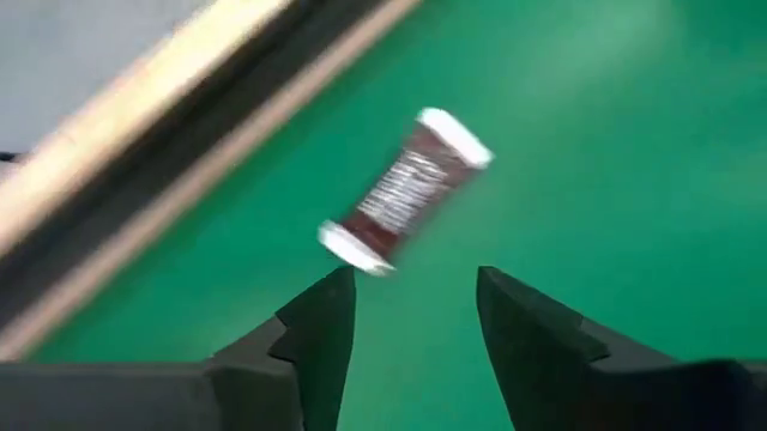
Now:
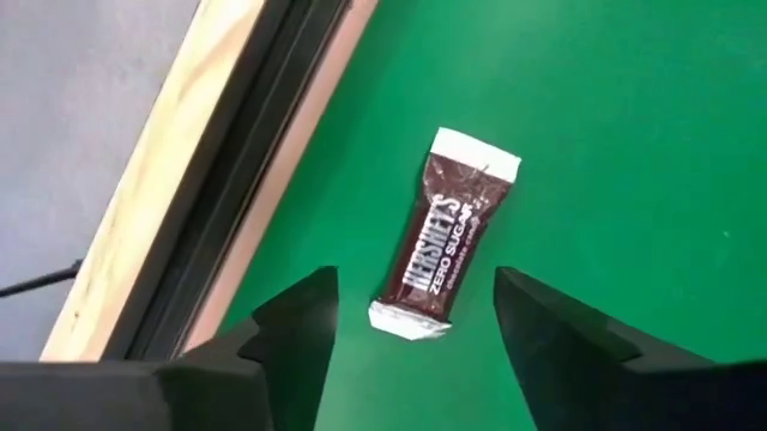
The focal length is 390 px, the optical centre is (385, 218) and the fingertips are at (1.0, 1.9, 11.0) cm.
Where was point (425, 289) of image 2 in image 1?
[385, 226]
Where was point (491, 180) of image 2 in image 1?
[467, 162]
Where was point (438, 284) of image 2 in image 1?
[397, 225]
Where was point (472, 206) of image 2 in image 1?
[446, 174]
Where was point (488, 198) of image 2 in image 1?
[460, 173]
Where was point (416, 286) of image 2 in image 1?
[378, 221]
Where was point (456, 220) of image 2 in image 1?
[429, 180]
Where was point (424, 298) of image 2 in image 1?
[382, 234]
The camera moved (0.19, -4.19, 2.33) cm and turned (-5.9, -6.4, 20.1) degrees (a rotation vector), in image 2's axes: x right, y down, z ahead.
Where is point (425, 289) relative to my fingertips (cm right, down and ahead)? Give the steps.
In image 1: (385, 226)
Lens distortion: small
With the camera's turn undone = (385, 226) rotated by (5.9, 6.4, -20.1) degrees = (424, 178)
Parallax in y = 178 - 289 = -111 px
Pixels from centre = 178 - 218 = -40 px
Depth = (focal length * move down - pixels from centre * move ahead) / parallax = (390 * (-4.19) - (-40) * 2.33) / (-111) = (-1634.1 - (-93.2)) / (-111) = -1540.9 / (-111) = 13.9 cm
Right of the camera = (x - centre x) * depth / focal length = (425 - 385) * 13.9 / 390 = 1.4 cm
Down from the camera = (y - centre y) * depth / focal length = (289 - 218) * 13.9 / 390 = 2.5 cm
Offset = (right, down, depth) - fingertips = (1.4, 2.5, 13.9) - (1.0, 1.9, 11.0) = (0.4, 0.6, 2.9) cm
Would the fingertips close on that exact spot? no
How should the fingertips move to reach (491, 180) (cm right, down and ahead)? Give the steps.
In image 1: (467, 162)
Lens distortion: small
With the camera's turn undone = (467, 162) rotated by (5.9, 6.4, -20.1) degrees = (482, 85)
Parallax in y = 85 - 180 = -95 px
Pixels from centre = 85 - 218 = -133 px
Depth = (focal length * move down - pixels from centre * move ahead) / parallax = (390 * (-4.19) - (-133) * 2.33) / (-95) = (-1634.1 - (-309.89)) / (-95) = -1324.21 / (-95) = 13.9 cm
Right of the camera = (x - centre x) * depth / focal length = (491 - 385) * 13.9 / 390 = 3.8 cm
Down from the camera = (y - centre y) * depth / focal length = (180 - 218) * 13.9 / 390 = -1.4 cm
Offset = (right, down, depth) - fingertips = (3.8, -1.4, 13.9) - (1.0, 1.9, 11.0) = (2.8, -3.3, 2.9) cm
Would the fingertips close on that exact spot? no
